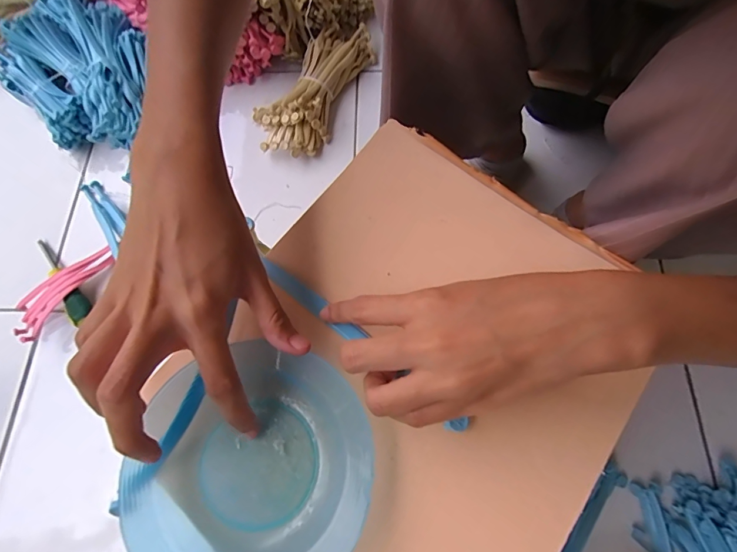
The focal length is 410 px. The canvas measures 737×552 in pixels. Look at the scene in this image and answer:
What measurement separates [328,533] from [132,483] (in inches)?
4.31

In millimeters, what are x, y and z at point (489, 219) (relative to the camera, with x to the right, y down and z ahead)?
(83, -38, 279)

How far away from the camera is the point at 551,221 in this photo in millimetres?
281

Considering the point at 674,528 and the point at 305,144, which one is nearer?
the point at 674,528

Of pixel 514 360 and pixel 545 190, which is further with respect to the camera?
pixel 545 190

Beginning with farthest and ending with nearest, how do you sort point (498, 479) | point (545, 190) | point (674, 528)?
1. point (545, 190)
2. point (674, 528)
3. point (498, 479)

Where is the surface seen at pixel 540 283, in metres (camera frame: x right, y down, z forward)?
(0.083, 0.004, 0.197)

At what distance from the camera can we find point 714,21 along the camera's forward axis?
196 millimetres

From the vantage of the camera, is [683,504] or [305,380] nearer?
[305,380]

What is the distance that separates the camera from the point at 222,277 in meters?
0.210

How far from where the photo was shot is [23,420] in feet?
1.569

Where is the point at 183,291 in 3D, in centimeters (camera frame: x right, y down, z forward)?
(-9.1, 0.8, 20.1)

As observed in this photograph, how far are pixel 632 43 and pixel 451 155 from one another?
0.698 feet

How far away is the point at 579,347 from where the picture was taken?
0.599 feet

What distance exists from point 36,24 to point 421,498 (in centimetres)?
78.7

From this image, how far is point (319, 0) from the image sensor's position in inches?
22.95

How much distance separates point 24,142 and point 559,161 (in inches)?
36.31

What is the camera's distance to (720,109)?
0.187 m

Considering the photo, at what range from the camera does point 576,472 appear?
22.9 cm

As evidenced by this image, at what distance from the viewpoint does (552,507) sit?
0.731ft

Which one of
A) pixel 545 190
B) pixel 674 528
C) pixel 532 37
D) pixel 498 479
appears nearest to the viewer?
pixel 498 479

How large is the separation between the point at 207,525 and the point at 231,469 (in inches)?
1.13

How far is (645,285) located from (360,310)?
0.451ft
